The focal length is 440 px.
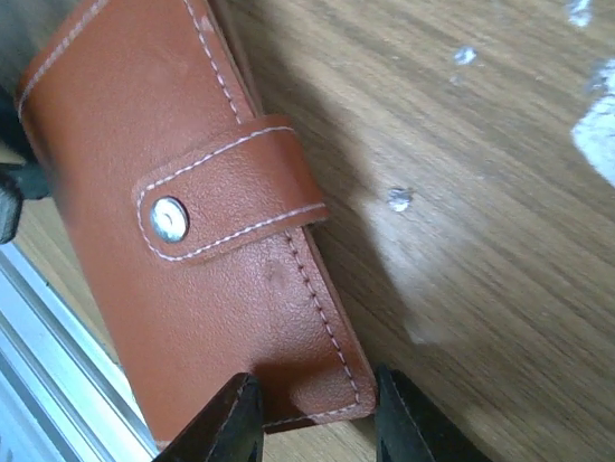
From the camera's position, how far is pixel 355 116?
0.09 m

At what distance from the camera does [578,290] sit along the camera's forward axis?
0.237 ft

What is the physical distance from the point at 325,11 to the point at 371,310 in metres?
0.06

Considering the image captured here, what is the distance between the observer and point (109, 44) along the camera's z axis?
97 mm

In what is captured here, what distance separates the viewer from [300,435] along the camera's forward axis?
112mm

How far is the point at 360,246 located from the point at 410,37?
0.04 metres

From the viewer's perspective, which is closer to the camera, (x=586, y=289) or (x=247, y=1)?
(x=586, y=289)

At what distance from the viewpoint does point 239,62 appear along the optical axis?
0.292 feet

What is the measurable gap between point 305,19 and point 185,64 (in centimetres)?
2.6

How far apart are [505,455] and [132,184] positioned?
0.320 ft

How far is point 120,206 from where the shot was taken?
0.340ft

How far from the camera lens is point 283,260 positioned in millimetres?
84

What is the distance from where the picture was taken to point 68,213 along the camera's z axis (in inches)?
4.61

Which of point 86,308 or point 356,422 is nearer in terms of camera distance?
point 356,422

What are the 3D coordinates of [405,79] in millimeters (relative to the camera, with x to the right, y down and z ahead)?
(18, -28, 83)

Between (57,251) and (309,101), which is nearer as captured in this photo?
(309,101)

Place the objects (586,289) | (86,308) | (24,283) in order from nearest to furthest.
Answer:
1. (586,289)
2. (86,308)
3. (24,283)

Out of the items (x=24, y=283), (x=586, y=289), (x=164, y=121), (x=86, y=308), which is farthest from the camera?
(x=24, y=283)

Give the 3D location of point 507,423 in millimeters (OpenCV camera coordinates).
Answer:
(39, 37, 82)

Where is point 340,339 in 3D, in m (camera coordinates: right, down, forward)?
(0.006, 0.021, 0.082)

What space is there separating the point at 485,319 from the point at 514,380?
0.01 metres

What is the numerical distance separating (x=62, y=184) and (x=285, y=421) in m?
0.08

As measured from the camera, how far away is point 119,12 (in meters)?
0.09
